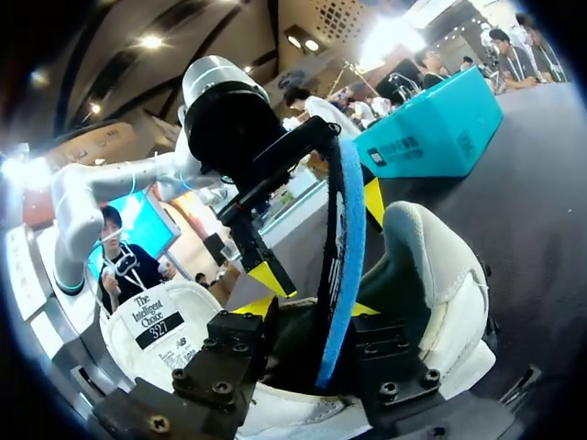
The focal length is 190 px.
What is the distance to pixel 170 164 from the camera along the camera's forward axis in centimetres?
45.2

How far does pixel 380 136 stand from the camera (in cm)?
37.7

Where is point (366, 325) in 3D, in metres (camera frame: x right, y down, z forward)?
(0.027, 0.045, 0.075)

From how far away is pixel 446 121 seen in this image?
20.4 cm

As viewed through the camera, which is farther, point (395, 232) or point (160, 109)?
point (160, 109)

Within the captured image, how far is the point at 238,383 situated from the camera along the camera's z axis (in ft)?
0.152

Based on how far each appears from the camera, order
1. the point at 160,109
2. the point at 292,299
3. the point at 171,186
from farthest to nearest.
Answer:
the point at 160,109 → the point at 171,186 → the point at 292,299

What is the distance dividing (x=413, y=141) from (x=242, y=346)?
38.0 centimetres

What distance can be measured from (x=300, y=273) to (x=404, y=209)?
1.144 feet

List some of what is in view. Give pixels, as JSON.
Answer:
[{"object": "insole", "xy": [348, 248]}]

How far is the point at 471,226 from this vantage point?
6.35 inches

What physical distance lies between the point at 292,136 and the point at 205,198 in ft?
4.103

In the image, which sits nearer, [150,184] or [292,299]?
[292,299]

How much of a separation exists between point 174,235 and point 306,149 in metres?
1.367

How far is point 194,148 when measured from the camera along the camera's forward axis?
0.373ft

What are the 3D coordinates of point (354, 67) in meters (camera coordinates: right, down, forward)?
(1.475, -4.884, 4.340)

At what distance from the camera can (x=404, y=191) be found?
366 mm

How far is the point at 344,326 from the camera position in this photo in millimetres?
60
